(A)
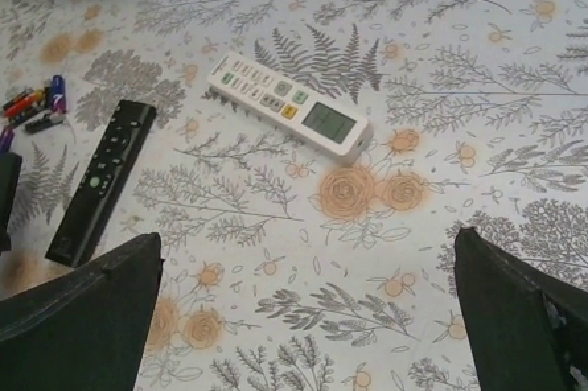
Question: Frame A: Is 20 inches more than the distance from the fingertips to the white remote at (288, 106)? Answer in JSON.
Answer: {"answer": true}

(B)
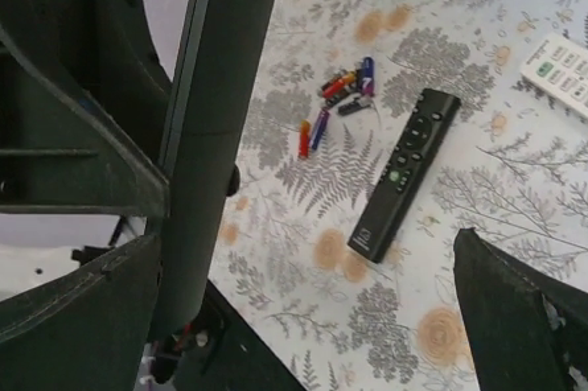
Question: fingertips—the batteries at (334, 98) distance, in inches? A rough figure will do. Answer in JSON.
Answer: {"answer_in": 16}

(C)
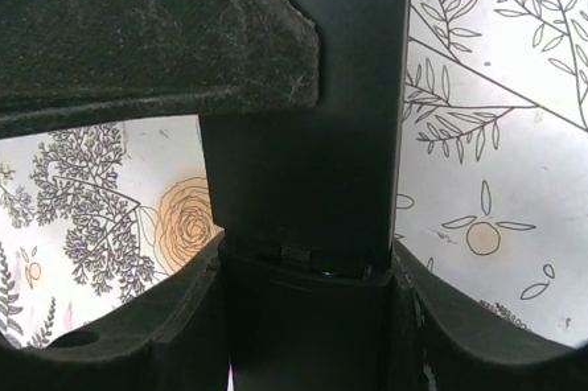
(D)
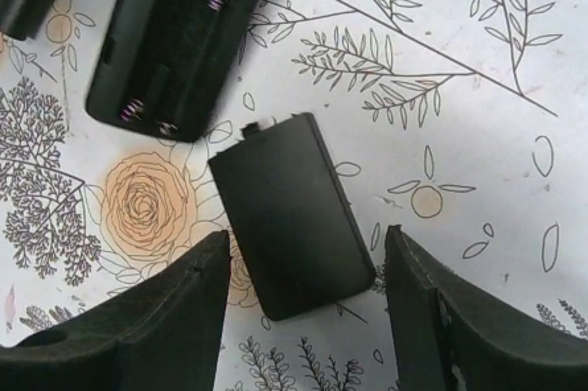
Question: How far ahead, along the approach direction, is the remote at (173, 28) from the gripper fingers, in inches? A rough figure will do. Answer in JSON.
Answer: {"answer_in": 2}

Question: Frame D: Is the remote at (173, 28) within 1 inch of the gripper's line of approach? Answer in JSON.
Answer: {"answer": false}

